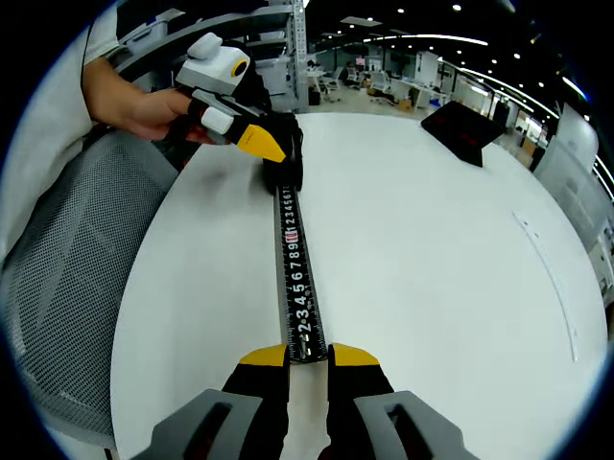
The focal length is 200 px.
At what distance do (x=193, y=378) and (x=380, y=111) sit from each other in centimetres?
386.8

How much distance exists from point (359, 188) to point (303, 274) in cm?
14.3

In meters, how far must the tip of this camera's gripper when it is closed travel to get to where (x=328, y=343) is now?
0.015

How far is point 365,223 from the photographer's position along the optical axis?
20.2cm

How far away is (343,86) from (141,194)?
17.863ft

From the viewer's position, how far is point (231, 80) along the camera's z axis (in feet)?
0.580

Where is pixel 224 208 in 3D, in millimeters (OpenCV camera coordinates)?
(-103, -42, 227)

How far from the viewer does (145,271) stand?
0.167 metres

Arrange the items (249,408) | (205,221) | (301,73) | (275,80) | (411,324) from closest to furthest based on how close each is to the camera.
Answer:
(249,408) < (411,324) < (205,221) < (301,73) < (275,80)

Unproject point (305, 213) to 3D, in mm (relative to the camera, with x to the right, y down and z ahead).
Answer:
(-5, -32, 214)

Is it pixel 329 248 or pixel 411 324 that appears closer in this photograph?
pixel 411 324

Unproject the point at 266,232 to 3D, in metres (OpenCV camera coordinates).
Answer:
(-0.043, -0.011, 0.199)

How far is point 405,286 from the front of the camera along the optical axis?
157mm

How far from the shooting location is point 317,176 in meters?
0.259

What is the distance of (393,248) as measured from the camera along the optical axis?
0.593ft

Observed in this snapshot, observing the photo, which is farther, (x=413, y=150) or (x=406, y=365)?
(x=413, y=150)

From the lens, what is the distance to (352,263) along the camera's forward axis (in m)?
0.173

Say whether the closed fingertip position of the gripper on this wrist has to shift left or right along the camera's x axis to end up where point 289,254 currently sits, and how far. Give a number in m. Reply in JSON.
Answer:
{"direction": "left", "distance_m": 0.021}

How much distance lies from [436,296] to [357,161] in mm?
221

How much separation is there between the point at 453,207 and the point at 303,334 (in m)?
0.243

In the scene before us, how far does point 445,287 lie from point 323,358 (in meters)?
0.127

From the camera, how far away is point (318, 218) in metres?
0.210

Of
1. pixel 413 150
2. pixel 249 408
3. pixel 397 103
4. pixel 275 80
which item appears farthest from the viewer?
pixel 397 103

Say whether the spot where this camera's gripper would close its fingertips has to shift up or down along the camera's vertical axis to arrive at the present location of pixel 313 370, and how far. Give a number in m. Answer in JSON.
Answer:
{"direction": "down", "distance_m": 0.025}

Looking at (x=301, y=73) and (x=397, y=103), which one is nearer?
(x=301, y=73)

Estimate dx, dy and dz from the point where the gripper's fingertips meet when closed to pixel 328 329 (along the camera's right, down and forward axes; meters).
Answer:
(0.010, 0.001, 0.013)

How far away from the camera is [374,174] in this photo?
10.23 inches
